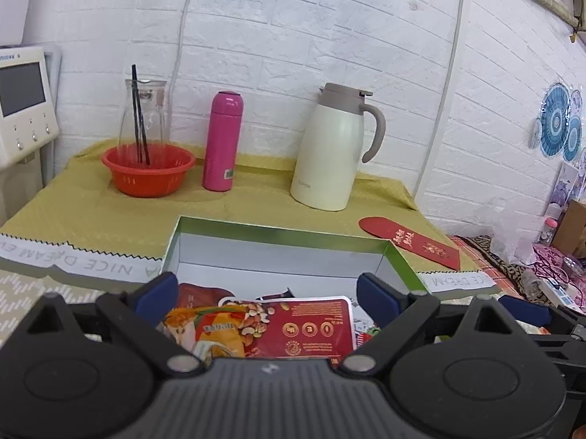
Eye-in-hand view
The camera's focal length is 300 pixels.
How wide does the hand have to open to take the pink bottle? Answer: About 2.5 inches, judging by the image.
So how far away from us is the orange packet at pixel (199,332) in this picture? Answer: The orange packet at pixel (199,332) sits about 8.7 inches away.
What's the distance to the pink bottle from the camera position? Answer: About 22.5 inches from the camera.
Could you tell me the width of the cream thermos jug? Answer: Maybe 5.8 inches.
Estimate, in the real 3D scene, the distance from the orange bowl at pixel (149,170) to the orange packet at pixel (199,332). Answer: Best guess: 13.0 inches.
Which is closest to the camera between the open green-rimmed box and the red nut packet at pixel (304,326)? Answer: The closer one is the red nut packet.
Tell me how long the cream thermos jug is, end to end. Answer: 10.5 inches.
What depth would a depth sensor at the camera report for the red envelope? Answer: The depth is 21.8 inches.
